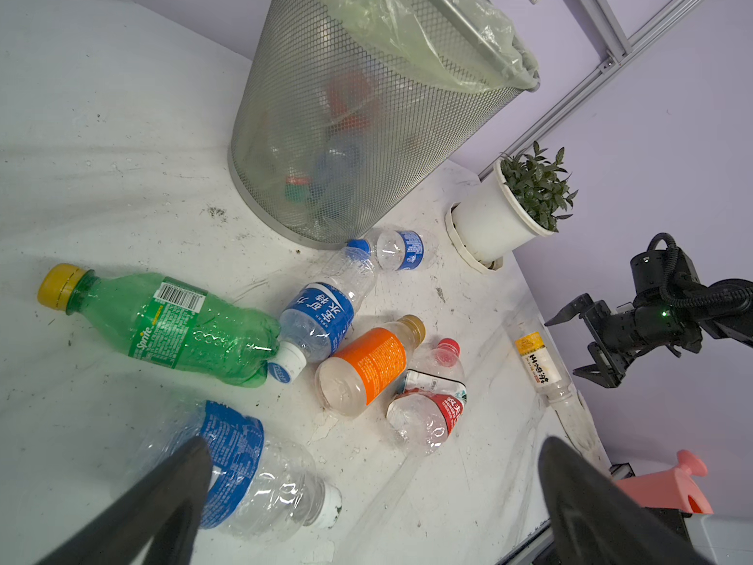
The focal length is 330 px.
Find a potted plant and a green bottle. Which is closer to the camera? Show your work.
Potted plant: pixel (507, 211), depth ≈ 58.1 cm
Green bottle: pixel (169, 324), depth ≈ 23.3 cm
Depths: 23.3 < 58.1
Answer: green bottle
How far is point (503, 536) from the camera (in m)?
0.396
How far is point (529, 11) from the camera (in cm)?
61.0
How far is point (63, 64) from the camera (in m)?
0.338
